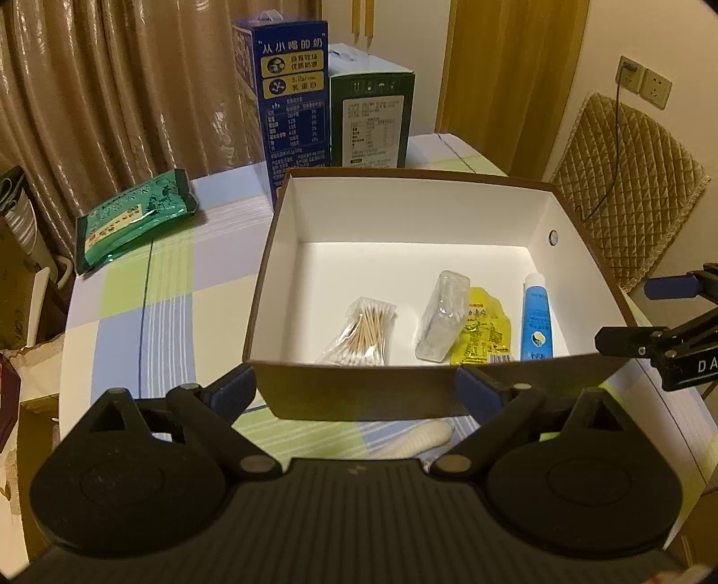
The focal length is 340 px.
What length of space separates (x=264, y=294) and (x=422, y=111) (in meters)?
0.732

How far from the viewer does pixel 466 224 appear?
42.3 cm

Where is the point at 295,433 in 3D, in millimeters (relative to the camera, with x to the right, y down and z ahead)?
(-60, 129, 292)

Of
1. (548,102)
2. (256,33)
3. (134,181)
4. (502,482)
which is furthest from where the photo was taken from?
(134,181)

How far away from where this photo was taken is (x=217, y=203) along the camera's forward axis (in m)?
0.494

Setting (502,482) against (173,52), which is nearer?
(502,482)

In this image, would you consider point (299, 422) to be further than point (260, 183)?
No

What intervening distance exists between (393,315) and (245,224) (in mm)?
252

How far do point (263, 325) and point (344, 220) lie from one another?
0.209 meters

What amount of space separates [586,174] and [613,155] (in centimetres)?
12.4

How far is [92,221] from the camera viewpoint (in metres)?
0.412

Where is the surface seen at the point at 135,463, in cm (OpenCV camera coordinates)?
(-4.7, 3.5, 5.2)

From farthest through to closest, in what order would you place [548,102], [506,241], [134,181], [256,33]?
[134,181] > [548,102] > [506,241] > [256,33]

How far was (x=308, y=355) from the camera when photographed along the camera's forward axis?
1.144 ft

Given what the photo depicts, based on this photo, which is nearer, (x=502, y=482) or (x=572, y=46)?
(x=502, y=482)

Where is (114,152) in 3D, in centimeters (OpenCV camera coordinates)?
(-95.0, -54.9, 95.8)

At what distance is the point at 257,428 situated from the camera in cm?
29.2

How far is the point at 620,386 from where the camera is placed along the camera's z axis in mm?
317

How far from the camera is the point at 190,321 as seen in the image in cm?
36.0

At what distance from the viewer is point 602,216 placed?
0.774 metres

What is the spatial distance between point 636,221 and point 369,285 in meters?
0.806

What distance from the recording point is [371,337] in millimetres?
347

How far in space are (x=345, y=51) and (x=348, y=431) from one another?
0.547m
